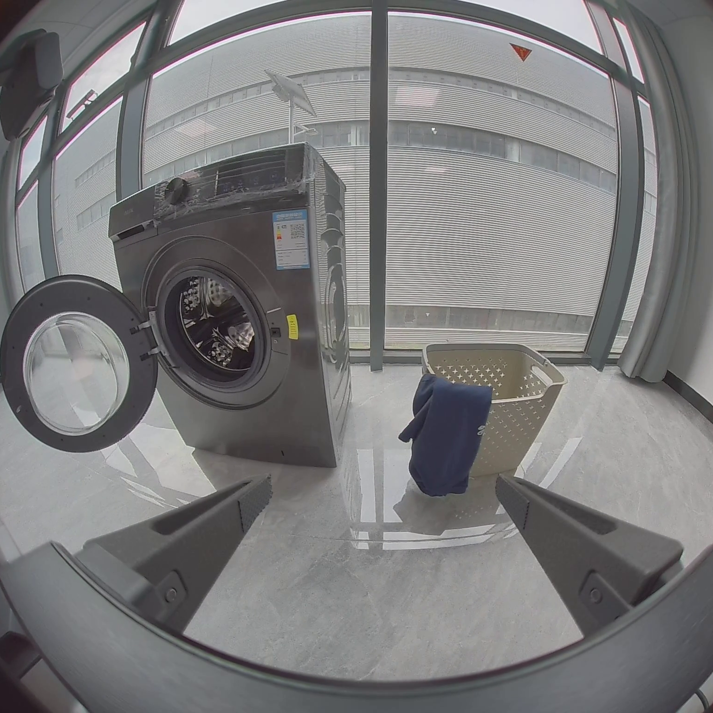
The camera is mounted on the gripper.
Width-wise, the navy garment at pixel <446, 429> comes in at 7 in.
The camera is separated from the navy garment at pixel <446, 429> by 20 in.
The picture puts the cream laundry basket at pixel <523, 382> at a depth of 29 in.
